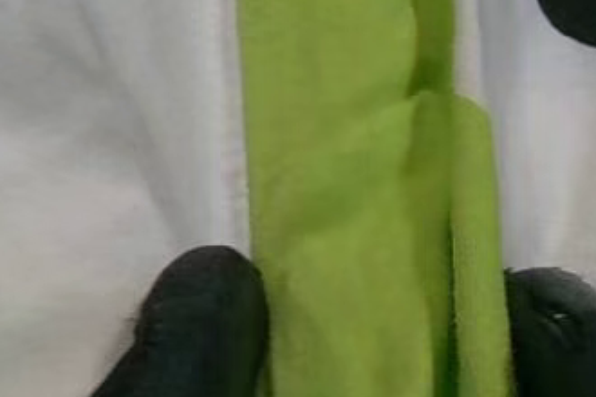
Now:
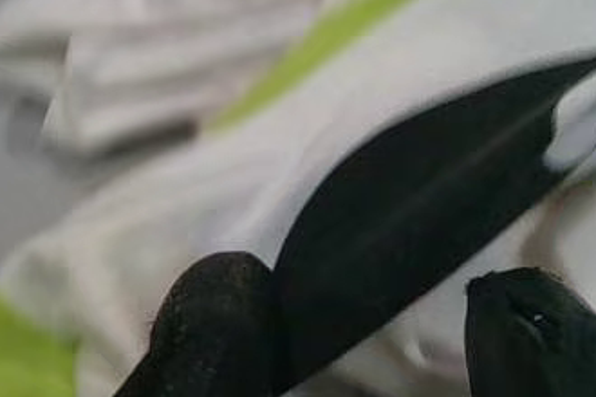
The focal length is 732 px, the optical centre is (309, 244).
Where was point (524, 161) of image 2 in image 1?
moved
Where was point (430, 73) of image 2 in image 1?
out of view
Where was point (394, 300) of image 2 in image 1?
moved
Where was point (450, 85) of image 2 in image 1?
out of view
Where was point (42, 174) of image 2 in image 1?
out of view
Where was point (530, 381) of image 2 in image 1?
on the gripper
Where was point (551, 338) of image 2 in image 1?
on the gripper
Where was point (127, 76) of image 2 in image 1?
out of view
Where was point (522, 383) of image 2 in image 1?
on the gripper
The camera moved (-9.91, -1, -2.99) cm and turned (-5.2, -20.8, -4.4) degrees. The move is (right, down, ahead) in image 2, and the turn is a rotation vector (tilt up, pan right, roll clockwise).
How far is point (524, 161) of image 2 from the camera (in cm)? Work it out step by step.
Same point in image 1: it moved, so can't triangulate
Depth ≈ 10.4 cm
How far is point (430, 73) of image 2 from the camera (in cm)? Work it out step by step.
Same point in image 1: out of view, so can't triangulate
Depth ≈ 12.2 cm
